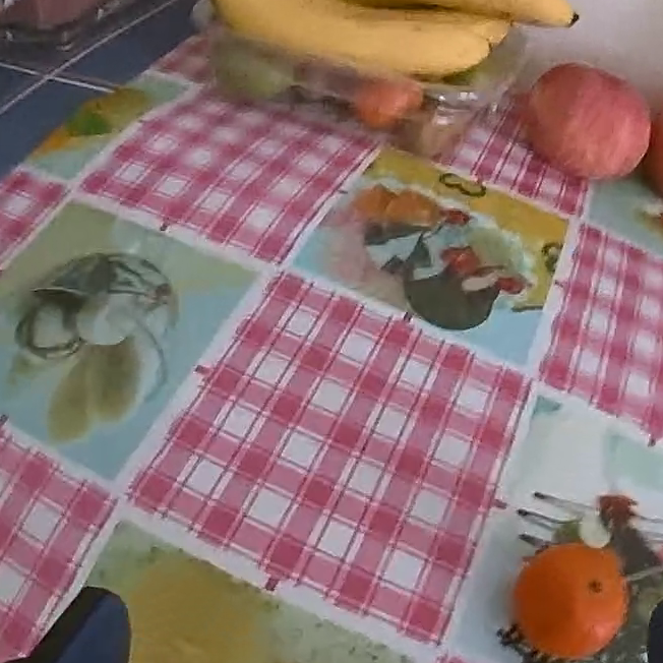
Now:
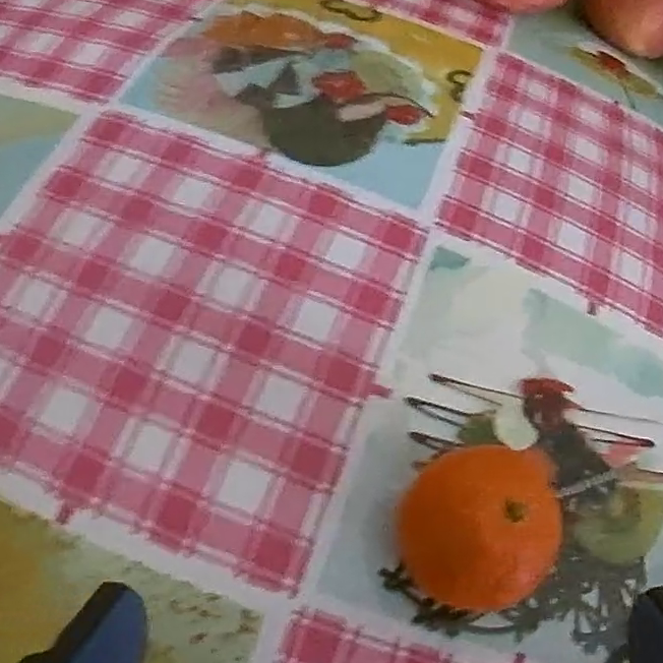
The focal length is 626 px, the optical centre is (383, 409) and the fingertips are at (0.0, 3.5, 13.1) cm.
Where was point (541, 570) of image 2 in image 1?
[612, 633]
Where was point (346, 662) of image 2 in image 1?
out of view
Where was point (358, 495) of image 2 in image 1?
[483, 578]
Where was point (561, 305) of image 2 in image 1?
[629, 440]
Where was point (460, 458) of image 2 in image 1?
[556, 552]
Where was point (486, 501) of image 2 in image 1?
[576, 579]
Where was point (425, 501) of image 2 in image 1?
[532, 580]
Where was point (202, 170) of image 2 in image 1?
[362, 328]
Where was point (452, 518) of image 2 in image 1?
[553, 590]
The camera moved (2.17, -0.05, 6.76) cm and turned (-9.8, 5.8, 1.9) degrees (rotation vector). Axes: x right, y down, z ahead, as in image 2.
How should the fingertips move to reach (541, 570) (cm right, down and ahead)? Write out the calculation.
Same point in image 1: (612, 633)
Lens distortion: too large to triangulate
Depth ≈ 14.2 cm
Right of the camera ≈ 3.8 cm
Down from the camera ≈ 3.8 cm
From the fingertips = (right, down, depth) − fingertips = (3.8, 3.8, 14.2) − (0.0, 3.5, 13.1) = (3.8, 0.3, 1.1) cm
Would the fingertips close on that exact spot? maybe
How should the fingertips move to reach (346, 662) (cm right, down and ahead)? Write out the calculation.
Same point in image 1: out of view, so can't triangulate
Depth ≈ 14.6 cm
Right of the camera ≈ -0.9 cm
Down from the camera ≈ 6.3 cm
From the fingertips = (right, down, depth) − fingertips = (-0.9, 6.3, 14.6) − (0.0, 3.5, 13.1) = (-0.9, 2.8, 1.5) cm
Would the fingertips close on that exact spot? no
